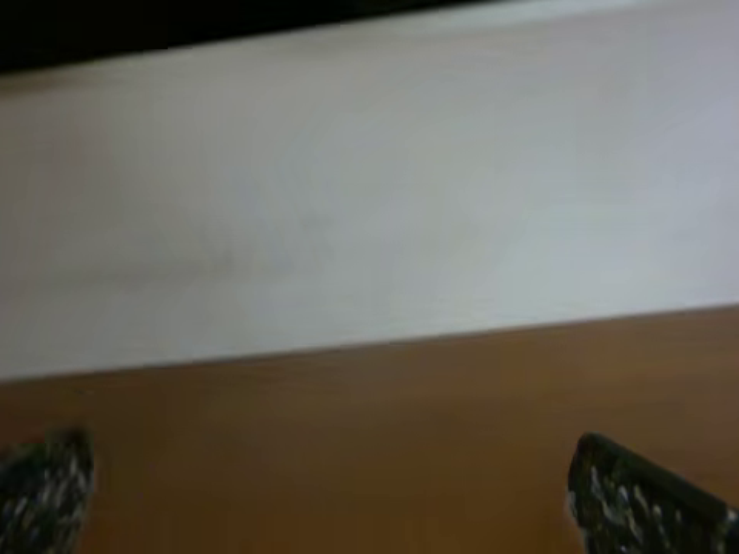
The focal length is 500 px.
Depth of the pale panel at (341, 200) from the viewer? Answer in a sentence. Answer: Judging by eye, the pale panel at (341, 200) is 0.599 m from the camera.
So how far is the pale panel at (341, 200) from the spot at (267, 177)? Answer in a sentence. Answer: The 3D distance between the pale panel at (341, 200) and the spot at (267, 177) comes to 0.092 m.
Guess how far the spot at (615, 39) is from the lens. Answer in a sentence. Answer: Judging by eye, the spot at (615, 39) is 0.558 m from the camera.
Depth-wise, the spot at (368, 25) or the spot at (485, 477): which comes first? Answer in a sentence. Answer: Of the spot at (368, 25) and the spot at (485, 477), the one in front from the camera's view is the spot at (485, 477).
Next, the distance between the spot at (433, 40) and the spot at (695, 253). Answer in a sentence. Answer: The Euclidean distance from the spot at (433, 40) to the spot at (695, 253) measures 0.415 m.
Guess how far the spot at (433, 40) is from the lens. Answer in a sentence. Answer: The z-distance from the camera to the spot at (433, 40) is 0.550 m.
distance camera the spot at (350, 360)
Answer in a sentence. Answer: The spot at (350, 360) has a depth from the camera of 0.621 m.
